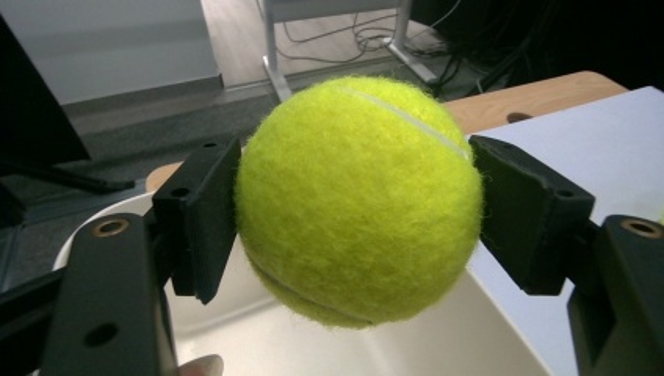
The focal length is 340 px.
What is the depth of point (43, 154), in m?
1.131
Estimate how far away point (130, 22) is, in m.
1.288
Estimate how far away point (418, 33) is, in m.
2.240
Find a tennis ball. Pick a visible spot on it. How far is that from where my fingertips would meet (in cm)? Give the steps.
Where the fingertips would meet: pixel (346, 173), depth: about 10.8 cm
Tennis ball: pixel (359, 201), depth: about 6.2 cm
Ahead = object depth - fingertip depth = 6.2 - 10.8 = -4.6 cm
Right of the fingertips: about 0.0 cm
Down from the fingertips: about 0.7 cm
Distance = sqrt(ahead^2 + right^2 + down^2) = sqrt((-4.6)^2 + 0.0^2 + 0.7^2) = 4.7 cm
